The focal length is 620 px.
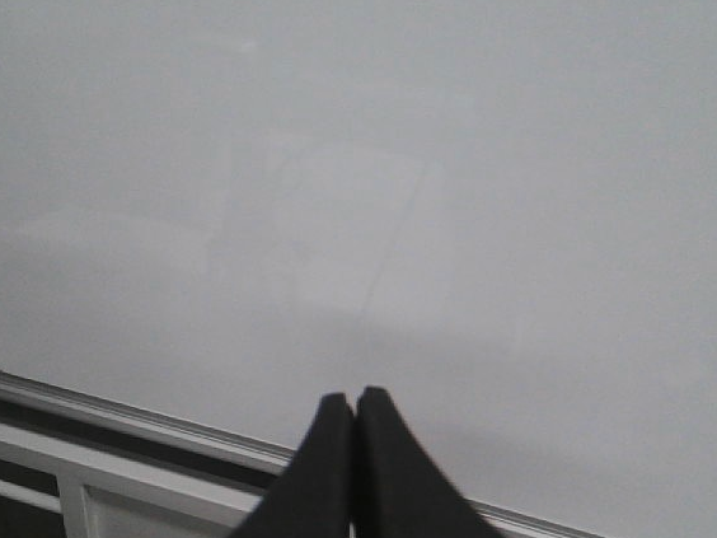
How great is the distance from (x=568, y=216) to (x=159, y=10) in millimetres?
200

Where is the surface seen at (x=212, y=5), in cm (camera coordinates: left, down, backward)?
(6.3, -11.3, -27.0)

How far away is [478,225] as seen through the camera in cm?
27.9

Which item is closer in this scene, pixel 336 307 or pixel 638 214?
pixel 638 214

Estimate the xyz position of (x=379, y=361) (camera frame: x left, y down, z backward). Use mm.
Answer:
(-11, 47, -318)

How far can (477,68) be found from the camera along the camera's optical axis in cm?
25.4

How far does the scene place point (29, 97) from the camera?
0.309 m

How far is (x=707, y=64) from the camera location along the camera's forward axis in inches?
9.25

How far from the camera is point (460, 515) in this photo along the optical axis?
0.074 metres

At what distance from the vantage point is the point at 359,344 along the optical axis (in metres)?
0.317

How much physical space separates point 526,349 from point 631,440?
68mm

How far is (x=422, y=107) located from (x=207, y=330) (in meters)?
0.166

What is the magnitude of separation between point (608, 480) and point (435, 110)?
201 mm

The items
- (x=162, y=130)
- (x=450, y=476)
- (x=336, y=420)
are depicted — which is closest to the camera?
(x=336, y=420)

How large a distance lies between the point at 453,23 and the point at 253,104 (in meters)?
0.094

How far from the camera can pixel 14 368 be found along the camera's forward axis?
1.280ft

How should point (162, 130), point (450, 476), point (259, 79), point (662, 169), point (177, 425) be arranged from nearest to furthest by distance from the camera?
point (662, 169) < point (259, 79) < point (162, 130) < point (450, 476) < point (177, 425)

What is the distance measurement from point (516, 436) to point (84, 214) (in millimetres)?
251

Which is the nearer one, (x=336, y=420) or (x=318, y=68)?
(x=336, y=420)

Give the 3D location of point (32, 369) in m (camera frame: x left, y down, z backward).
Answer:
(0.201, 0.062, -0.386)

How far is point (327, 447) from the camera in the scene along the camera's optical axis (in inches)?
3.58

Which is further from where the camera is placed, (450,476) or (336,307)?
(450,476)

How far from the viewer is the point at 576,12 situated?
23.8 cm
